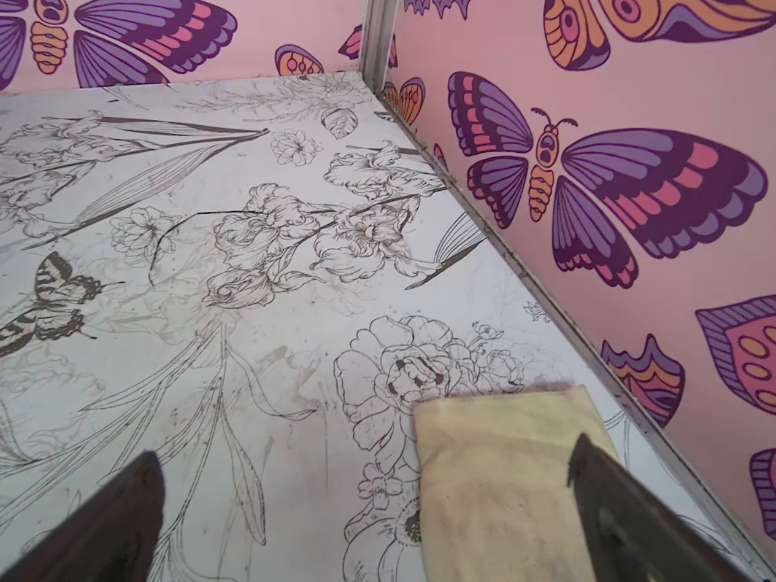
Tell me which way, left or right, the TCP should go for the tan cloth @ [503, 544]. Right.
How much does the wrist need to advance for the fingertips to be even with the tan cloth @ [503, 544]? Roughly 2.8 inches.
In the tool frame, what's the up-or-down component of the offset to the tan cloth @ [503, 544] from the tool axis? Down by 6.0 inches.
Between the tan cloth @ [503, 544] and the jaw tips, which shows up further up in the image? The jaw tips.
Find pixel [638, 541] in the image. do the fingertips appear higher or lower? Higher.
